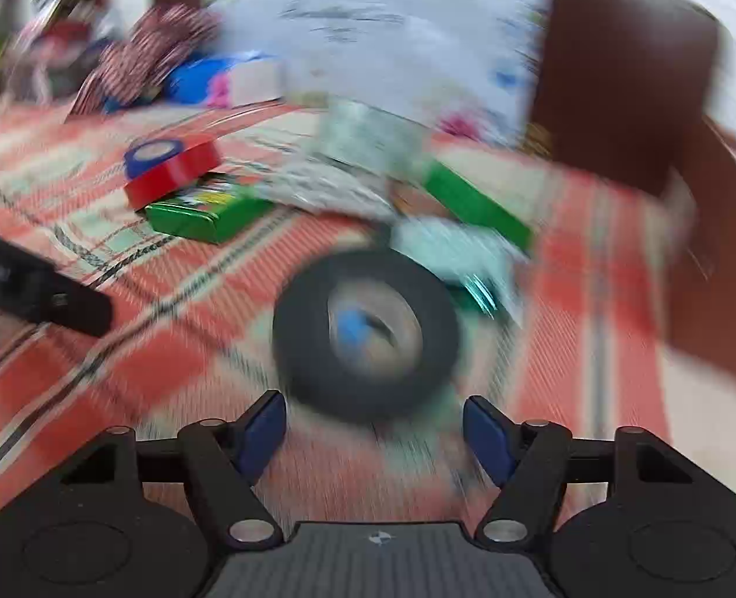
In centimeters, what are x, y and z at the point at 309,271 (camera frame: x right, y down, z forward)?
(-2.4, -1.1, 17.5)

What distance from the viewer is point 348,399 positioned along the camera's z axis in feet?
0.481

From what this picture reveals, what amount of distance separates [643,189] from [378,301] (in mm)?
399

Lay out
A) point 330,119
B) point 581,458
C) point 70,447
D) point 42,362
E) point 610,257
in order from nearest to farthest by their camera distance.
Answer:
point 581,458 → point 70,447 → point 42,362 → point 610,257 → point 330,119

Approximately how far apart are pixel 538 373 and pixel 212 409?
0.141 metres

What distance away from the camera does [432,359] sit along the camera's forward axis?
16.2 centimetres

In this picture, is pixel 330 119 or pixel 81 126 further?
pixel 81 126

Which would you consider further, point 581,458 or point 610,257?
point 610,257

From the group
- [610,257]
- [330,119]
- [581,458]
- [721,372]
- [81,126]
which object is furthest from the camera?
[81,126]

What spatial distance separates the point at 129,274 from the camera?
21.5 centimetres

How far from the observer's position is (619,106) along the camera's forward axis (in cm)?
37.4

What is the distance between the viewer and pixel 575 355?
195 millimetres

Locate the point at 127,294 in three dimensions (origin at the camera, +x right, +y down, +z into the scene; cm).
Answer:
(-12.6, -0.3, 20.2)

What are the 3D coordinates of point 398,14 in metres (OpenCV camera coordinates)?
(0.033, -0.333, 0.427)

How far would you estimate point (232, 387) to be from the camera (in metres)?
0.164

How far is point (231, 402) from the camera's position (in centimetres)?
15.9

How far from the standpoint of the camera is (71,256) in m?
0.224

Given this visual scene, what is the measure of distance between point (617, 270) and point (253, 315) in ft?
0.770

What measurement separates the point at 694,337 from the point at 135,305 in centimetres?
29.9

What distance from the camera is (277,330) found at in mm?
157

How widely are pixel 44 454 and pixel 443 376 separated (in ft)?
0.526

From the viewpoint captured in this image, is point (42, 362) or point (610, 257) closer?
point (42, 362)

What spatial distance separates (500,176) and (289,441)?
309 millimetres
